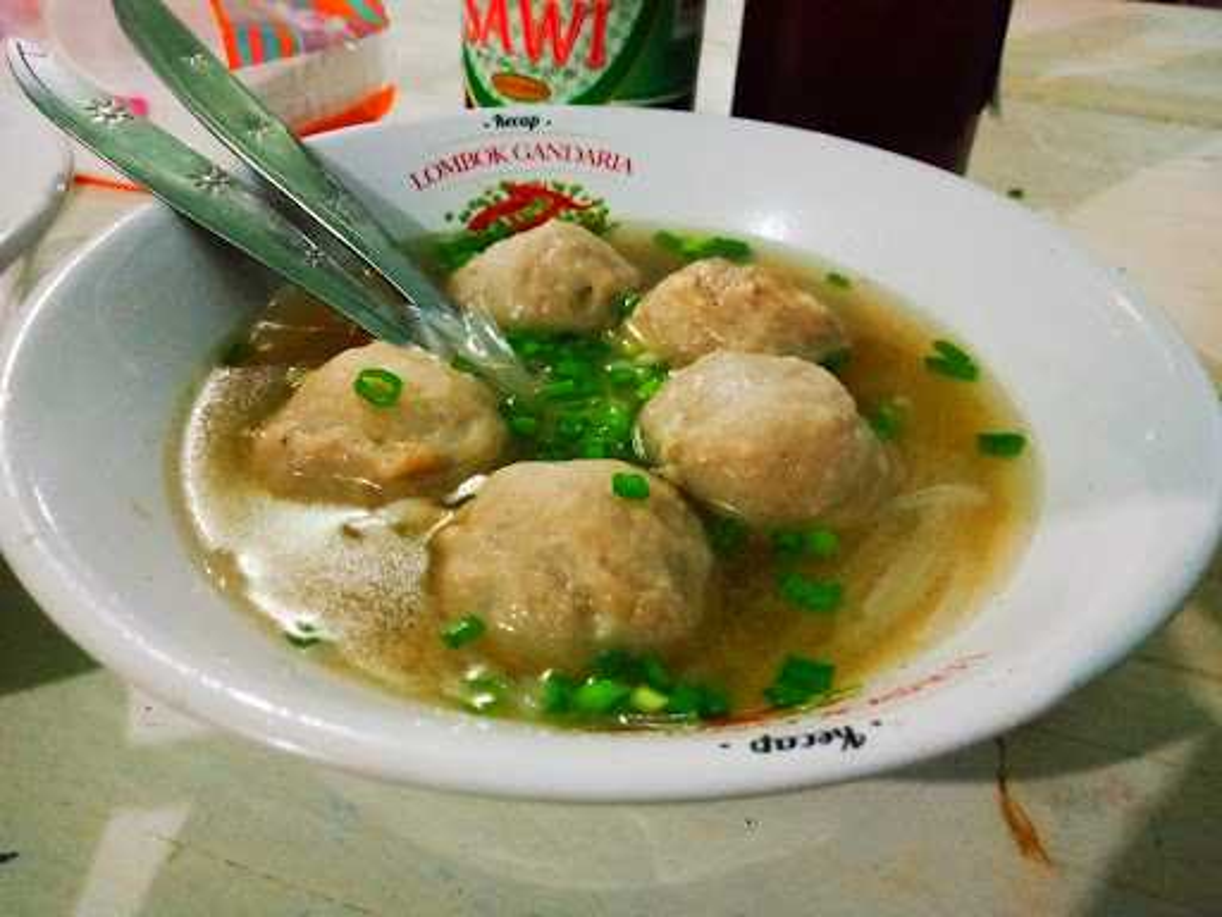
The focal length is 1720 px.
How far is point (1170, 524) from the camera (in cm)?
24.5
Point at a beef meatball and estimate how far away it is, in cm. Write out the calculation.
Location: (574, 564)
Endpoints: (433, 559), (712, 569)
Span in pixels = sqrt((712 - 433)^2 + (569 - 559)^2) = 279 px
Real span ≈ 4.3 cm
Depth = focal length * real span / span in pixels = 1720 * 4.3 / 279 = 26.5 cm
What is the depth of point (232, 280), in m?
0.320
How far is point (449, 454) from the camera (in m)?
0.294
